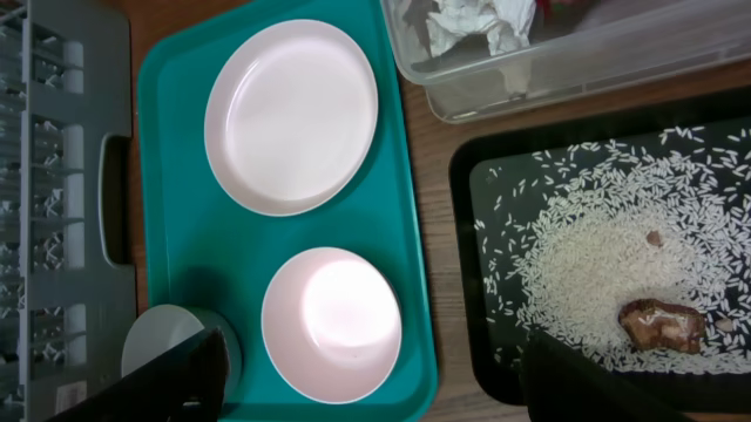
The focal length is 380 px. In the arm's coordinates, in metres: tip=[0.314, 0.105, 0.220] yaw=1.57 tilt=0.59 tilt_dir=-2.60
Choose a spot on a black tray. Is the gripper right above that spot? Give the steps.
Black tray: at (697, 393)
Where the gripper would land: (464, 272)
Error right in the picture ≈ 0.150 m
Error up in the picture ≈ -0.074 m
Picture right, in the arm's axes = (cos(yaw), sin(yaw)) = (cos(1.57), sin(1.57)) = (0.001, 1.000)
Picture up, in the arm's axes = (-sin(yaw), cos(yaw)) = (-1.000, 0.001)
Move = error right · picture right + error up · picture up = 0.150 · (0.001, 1.000) + (-0.074) · (-1.000, 0.001) = (0.074, 0.150) m
Goal = tip + move = (0.314, 0.105) + (0.074, 0.150) = (0.388, 0.255) m
Length of the move = √(0.074² + 0.150²) = 0.167 m
Lined up (within 0.02 m)? 0.167 ≥ 0.02, so no
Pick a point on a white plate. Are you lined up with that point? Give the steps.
White plate: at (293, 99)
Where the gripper would land: (464, 272)
Error right in the picture ≈ -0.160 m
Error up in the picture ≈ 0.161 m
Picture right, in the arm's axes = (cos(yaw), sin(yaw)) = (cos(1.57), sin(1.57)) = (0.001, 1.000)
Picture up, in the arm's axes = (-sin(yaw), cos(yaw)) = (-1.000, 0.001)
Move = error right · picture right + error up · picture up = -0.160 · (0.001, 1.000) + 0.161 · (-1.000, 0.001) = (-0.161, -0.160) m
Goal = tip + move = (0.314, 0.105) + (-0.161, -0.160) = (0.153, -0.055) m
Length of the move = √((-0.161)² + (-0.160)²) = 0.227 m
Lined up (within 0.02 m)? 0.227 ≥ 0.02, so no
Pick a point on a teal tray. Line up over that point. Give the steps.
Teal tray: at (220, 246)
Where the gripper would land: (464, 272)
Error right in the picture ≈ -0.248 m
Error up in the picture ≈ 0.016 m
Picture right, in the arm's axes = (cos(yaw), sin(yaw)) = (cos(1.57), sin(1.57)) = (0.001, 1.000)
Picture up, in the arm's axes = (-sin(yaw), cos(yaw)) = (-1.000, 0.001)
Move = error right · picture right + error up · picture up = -0.248 · (0.001, 1.000) + 0.016 · (-1.000, 0.001) = (-0.016, -0.248) m
Goal = tip + move = (0.314, 0.105) + (-0.016, -0.248) = (0.298, -0.143) m
Length of the move = √((-0.016)² + (-0.248)²) = 0.249 m
Lined up before the move (within 0.02 m)? 0.249 ≥ 0.02, so no
